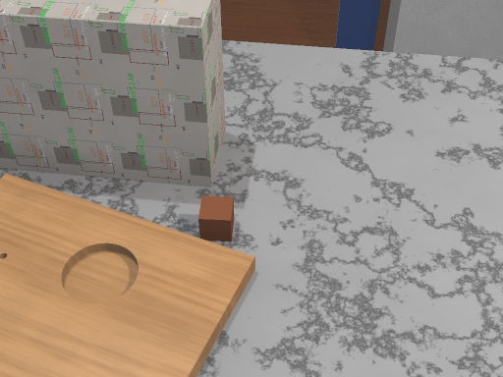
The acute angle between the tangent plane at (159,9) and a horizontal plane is 0°.
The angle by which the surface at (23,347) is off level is 0°.
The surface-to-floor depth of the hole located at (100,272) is 0.8 cm.
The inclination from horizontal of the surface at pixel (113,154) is 90°.
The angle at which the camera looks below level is 45°.
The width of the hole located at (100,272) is 5.2 cm.
